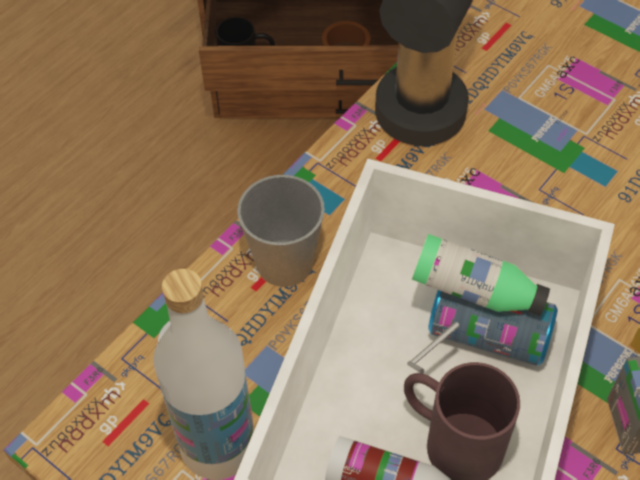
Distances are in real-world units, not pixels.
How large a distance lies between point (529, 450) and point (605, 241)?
8.69 inches

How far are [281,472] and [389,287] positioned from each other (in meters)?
0.242

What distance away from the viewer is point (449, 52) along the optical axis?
117.4cm

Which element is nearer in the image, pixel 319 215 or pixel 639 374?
pixel 639 374

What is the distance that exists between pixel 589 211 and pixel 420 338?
0.264m

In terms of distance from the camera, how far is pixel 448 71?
1.204 meters

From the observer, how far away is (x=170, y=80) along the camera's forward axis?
237.6 centimetres

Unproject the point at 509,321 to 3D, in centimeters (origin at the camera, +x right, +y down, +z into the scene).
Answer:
(19.0, 8.2, 105.0)

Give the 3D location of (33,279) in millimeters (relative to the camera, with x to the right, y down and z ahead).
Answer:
(-569, 78, 2078)

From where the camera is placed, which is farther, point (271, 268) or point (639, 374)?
point (271, 268)

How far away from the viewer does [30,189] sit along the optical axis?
86.80 inches

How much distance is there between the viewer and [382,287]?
114.8cm

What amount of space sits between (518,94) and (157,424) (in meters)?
0.607

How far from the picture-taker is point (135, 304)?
6.701 ft

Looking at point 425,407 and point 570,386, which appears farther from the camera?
point 425,407

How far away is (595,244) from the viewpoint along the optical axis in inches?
42.09

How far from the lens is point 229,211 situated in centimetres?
216.6
